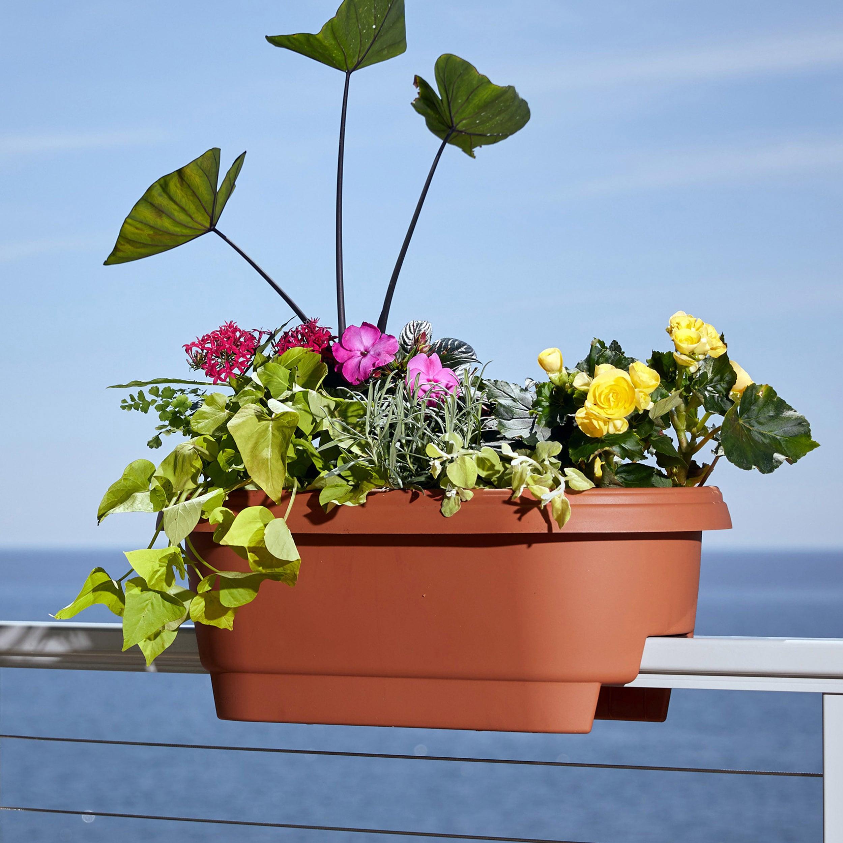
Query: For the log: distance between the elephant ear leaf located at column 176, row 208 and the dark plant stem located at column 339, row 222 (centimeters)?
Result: 22.1 centimeters
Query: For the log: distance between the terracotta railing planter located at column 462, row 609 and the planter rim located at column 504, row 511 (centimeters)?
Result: 11.2 centimeters
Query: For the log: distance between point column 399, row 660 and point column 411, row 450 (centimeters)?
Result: 21.8 centimeters
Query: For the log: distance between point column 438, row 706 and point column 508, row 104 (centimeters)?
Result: 86.5 centimeters
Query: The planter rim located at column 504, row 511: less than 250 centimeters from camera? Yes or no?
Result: yes
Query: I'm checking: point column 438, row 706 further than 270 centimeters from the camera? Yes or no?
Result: no
